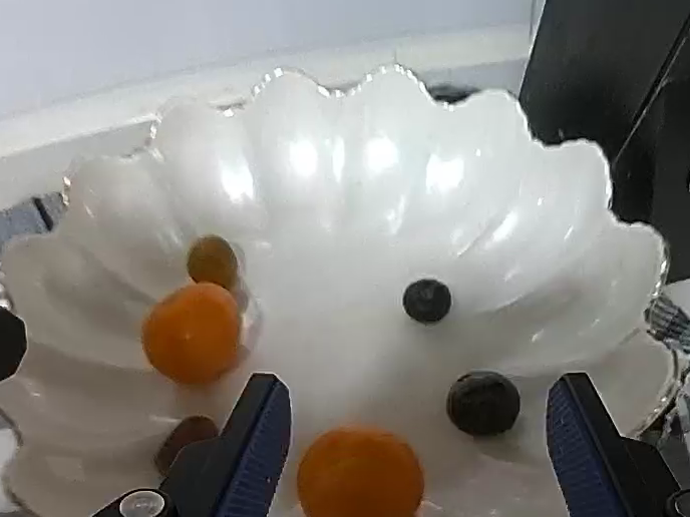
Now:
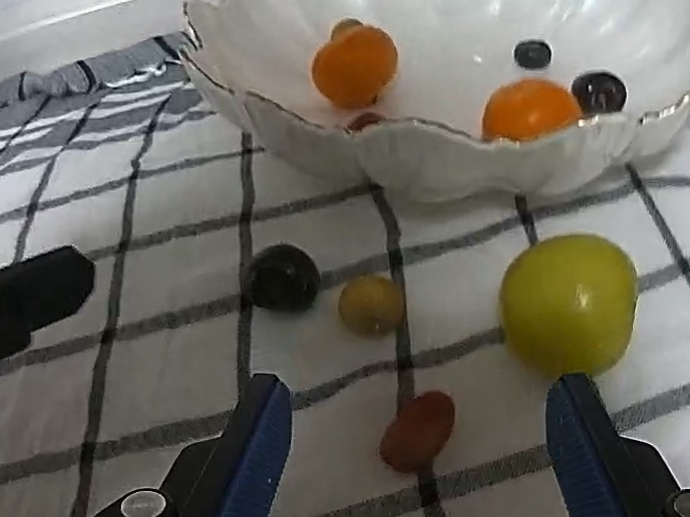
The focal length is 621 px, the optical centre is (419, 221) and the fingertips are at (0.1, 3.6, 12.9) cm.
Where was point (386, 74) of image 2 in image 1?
[231, 351]
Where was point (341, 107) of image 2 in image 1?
[179, 382]
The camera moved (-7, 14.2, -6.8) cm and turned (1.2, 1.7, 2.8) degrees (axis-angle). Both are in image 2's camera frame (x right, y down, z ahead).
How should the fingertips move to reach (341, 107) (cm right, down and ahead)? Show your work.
Match in image 1: (179, 382)
Lens distortion: noticeable, but triangulation still works here
With the camera's turn undone = (179, 382) rotated by (-1.2, -1.7, -2.8) degrees = (165, 410)
Disparity in y = 410 − 107 = 303 px
Pixels from centre = 410 − 221 = 189 px
Depth = (focal length × move down − pixels from centre × move ahead) / disparity = (621 × 14.2 − 189 × (-6.8)) / 303 = (8818.2 − (-1285.2)) / 303 = 10103.4 / 303 = 33.3 cm
Right of the camera = (x − centre x) × depth / focal length = (341 − 419) × 33.3 / 621 = -4.2 cm
Down from the camera = (y − centre y) × depth / focal length = (107 − 221) × 33.3 / 621 = -6.1 cm
From the fingertips = (right, down, depth) − fingertips = (-4.2, -6.1, 33.3) − (0.1, 3.6, 12.9) = (-4.3, -9.7, 20.4) cm
Would closing now pinch that exact spot? no
